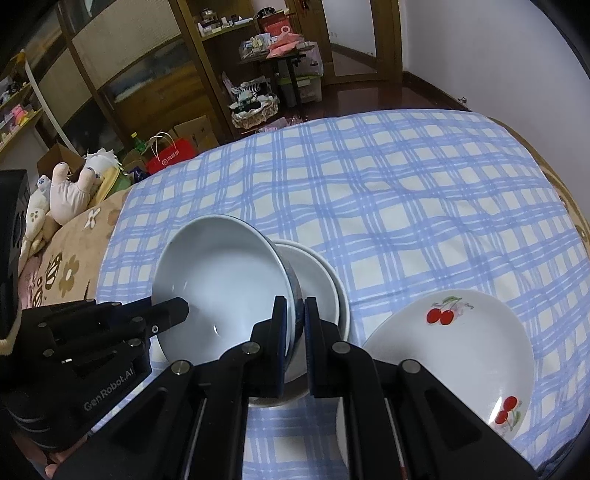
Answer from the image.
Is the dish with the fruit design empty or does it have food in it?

It is empty, with no food in it.

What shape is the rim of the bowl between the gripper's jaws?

The rim is round.

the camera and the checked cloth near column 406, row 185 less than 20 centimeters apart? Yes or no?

no

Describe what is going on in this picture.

A black gripper is holding the edge of a tilted white bowl above other white dishware on a table with a blue and white checked cloth, with a cherry-decorated dish to the right and a cluttered room behind.

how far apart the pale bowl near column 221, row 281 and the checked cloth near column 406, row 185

24.8 centimeters

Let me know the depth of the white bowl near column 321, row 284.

16.1 centimeters

